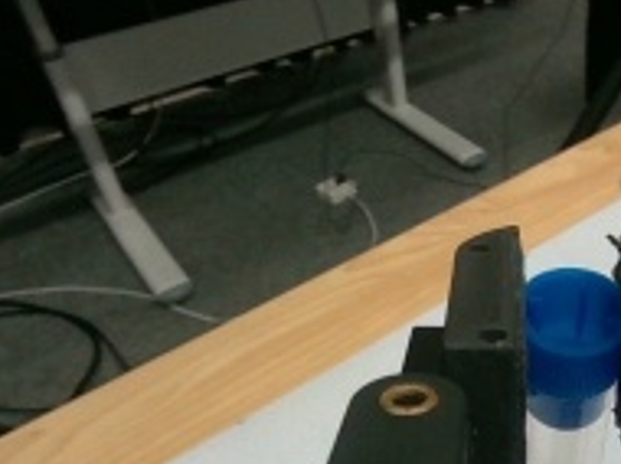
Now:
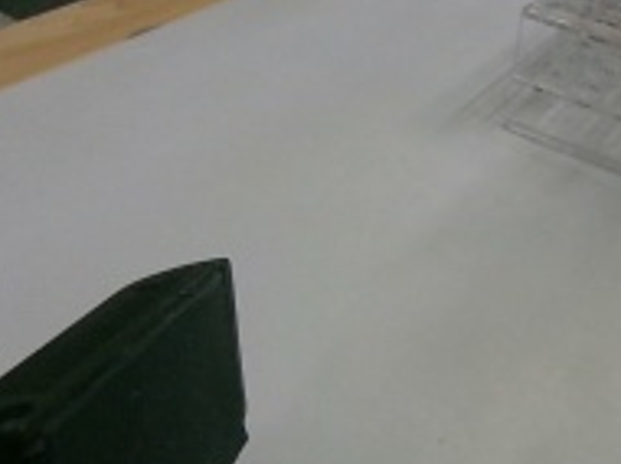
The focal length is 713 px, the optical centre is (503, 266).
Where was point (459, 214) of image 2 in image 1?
out of view
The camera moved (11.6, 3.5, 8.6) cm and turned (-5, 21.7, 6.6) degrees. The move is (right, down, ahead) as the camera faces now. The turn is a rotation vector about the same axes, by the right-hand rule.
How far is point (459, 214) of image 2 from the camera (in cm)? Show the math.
Match in image 1: out of view, so can't triangulate
Depth by eye: about 34.7 cm
